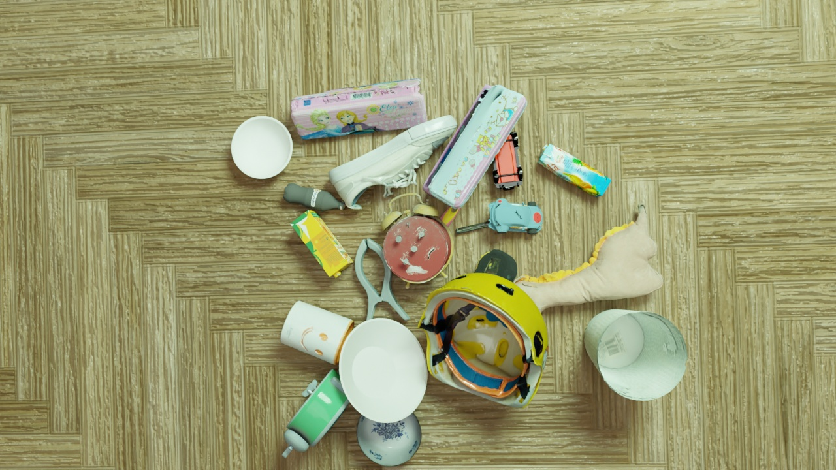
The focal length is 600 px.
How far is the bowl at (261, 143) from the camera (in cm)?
107.6
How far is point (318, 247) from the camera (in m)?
1.038
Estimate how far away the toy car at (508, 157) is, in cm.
104.2
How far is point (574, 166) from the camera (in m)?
1.017
